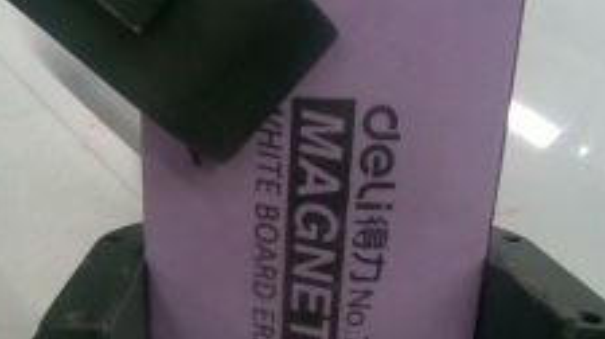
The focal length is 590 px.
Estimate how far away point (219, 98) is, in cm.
7.0
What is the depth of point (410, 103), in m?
0.074
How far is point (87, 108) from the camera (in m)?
0.277
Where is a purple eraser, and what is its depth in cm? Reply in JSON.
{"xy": [315, 238], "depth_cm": 7.7}
